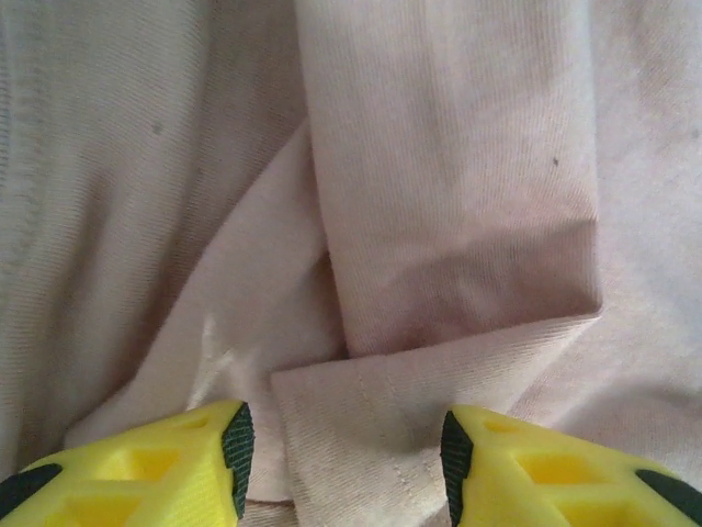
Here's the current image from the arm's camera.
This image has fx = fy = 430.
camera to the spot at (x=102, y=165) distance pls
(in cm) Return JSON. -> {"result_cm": 8.2}
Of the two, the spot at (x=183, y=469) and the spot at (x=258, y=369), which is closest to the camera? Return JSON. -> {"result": "spot at (x=183, y=469)"}
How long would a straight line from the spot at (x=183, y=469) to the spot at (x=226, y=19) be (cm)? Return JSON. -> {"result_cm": 8.2}
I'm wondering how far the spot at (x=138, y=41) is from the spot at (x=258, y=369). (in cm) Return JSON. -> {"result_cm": 7.1}
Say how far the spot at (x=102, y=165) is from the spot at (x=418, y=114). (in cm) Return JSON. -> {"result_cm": 6.1}
